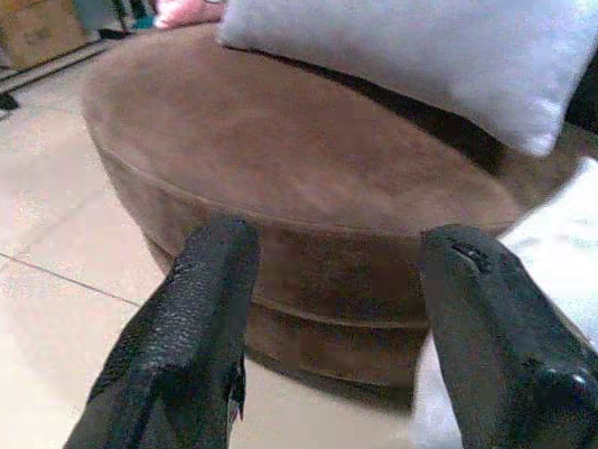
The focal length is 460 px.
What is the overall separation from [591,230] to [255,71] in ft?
1.24

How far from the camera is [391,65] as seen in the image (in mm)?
403

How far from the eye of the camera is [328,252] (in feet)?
1.43

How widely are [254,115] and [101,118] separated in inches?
8.80

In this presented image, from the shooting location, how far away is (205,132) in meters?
0.48

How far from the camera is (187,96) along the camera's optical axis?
521mm

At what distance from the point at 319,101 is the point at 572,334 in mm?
433

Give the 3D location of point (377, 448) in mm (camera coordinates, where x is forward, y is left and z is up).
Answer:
(593, -102, -288)

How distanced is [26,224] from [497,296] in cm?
115.3

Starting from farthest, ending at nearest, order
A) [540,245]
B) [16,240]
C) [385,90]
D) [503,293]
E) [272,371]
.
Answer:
[16,240] → [272,371] → [385,90] → [540,245] → [503,293]

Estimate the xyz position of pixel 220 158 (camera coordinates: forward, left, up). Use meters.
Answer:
(0.453, 0.078, 0.066)

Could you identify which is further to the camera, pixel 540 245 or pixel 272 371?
pixel 272 371

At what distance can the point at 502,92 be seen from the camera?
342mm

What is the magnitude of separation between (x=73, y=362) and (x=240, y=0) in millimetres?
612

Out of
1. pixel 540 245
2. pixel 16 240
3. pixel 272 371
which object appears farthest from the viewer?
pixel 16 240

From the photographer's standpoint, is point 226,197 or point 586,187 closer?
point 586,187

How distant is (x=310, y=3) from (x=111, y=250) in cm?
68.8

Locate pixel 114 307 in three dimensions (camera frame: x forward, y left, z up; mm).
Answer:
(826, 330, -149)

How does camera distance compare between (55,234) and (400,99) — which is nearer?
(400,99)

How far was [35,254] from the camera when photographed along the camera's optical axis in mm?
951

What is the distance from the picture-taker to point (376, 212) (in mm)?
405

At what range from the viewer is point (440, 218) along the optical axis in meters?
0.40

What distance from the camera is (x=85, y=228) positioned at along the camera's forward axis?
3.271 ft
